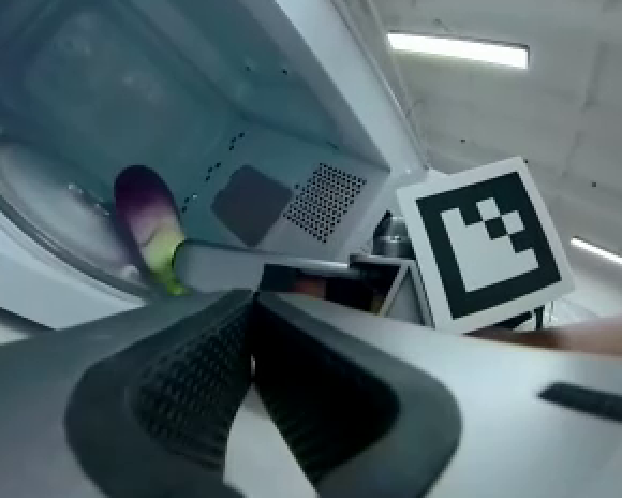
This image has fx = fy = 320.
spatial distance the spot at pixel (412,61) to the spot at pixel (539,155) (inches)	83.3
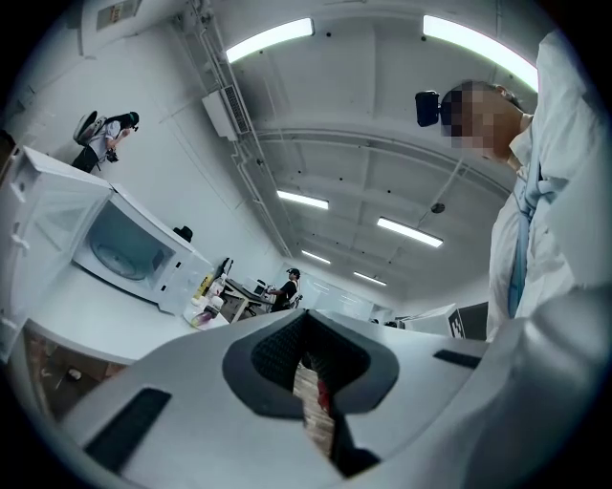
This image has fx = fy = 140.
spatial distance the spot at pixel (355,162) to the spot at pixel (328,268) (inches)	175.1
